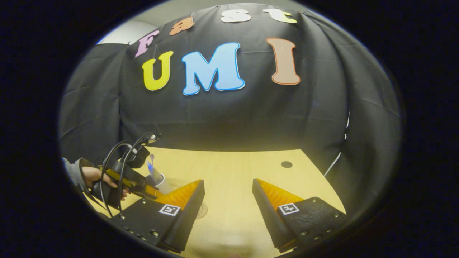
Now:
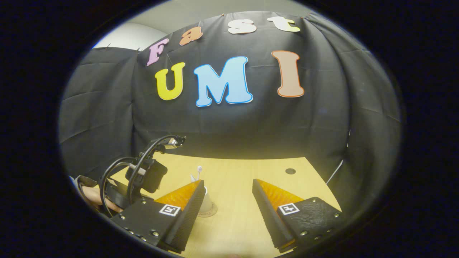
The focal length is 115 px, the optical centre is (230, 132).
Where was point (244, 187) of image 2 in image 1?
[237, 181]
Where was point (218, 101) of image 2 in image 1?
[207, 88]
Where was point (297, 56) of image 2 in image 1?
[292, 45]
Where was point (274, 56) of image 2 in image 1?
[268, 43]
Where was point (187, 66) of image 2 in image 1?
[175, 55]
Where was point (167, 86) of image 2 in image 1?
[154, 75]
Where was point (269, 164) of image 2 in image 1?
[262, 156]
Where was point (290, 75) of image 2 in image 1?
[285, 62]
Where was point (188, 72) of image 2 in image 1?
[175, 61]
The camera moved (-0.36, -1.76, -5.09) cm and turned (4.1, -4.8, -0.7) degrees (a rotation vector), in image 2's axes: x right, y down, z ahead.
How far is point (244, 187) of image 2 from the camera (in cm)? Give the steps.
Same point in image 1: (237, 181)
Lens distortion: too large to triangulate
Depth ≈ 40.3 cm
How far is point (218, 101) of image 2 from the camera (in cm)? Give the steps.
Same point in image 1: (207, 88)
Lens distortion: too large to triangulate
Depth ≈ 61.1 cm
